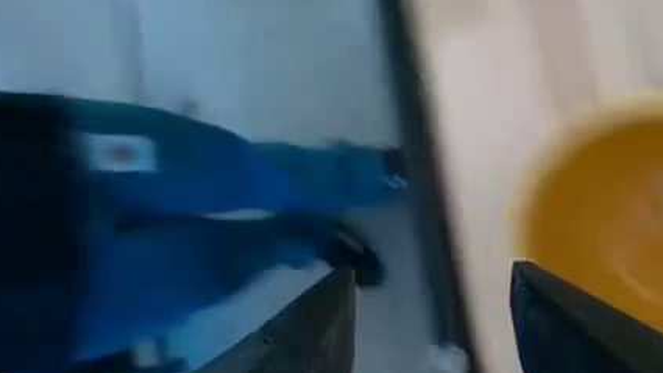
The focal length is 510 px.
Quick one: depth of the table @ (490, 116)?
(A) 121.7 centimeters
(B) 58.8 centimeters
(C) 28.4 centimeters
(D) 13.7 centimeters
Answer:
C
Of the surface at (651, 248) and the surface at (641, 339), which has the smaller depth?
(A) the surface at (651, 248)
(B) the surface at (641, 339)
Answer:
B
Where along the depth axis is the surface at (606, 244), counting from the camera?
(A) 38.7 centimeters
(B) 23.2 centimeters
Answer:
B
